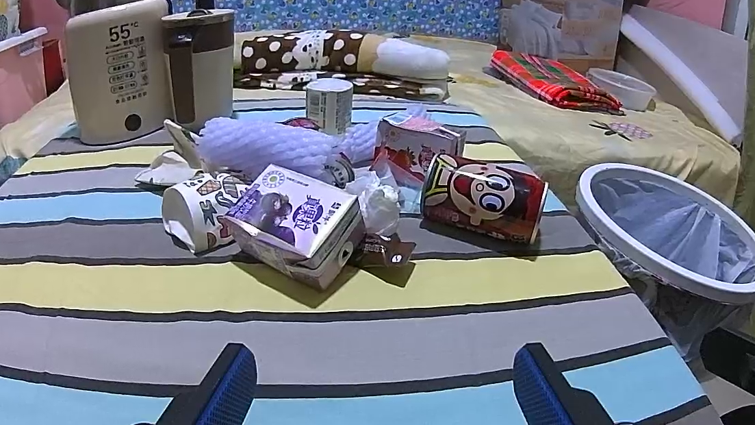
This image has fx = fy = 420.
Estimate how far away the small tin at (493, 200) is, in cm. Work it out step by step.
True size ≈ 8.5 cm
Endpoints: (424, 182), (541, 213)
Size in the image = √((541 − 424)² + (213 − 182)²) = 121 px
Distance = focal length × true size / size in the image = 420 × 8.5 / 121 = 29.5 cm
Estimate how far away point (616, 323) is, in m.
0.241
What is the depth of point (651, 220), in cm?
46.4
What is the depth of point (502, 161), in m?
0.434
